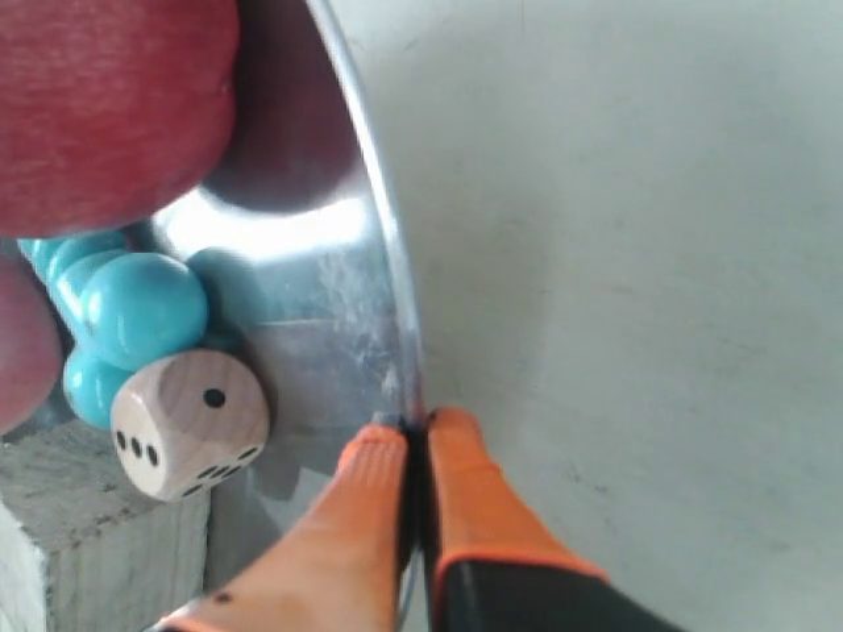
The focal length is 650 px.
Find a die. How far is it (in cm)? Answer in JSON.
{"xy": [191, 414], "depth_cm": 15.2}
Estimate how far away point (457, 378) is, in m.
0.21
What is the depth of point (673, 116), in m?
0.16
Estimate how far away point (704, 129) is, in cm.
15.3
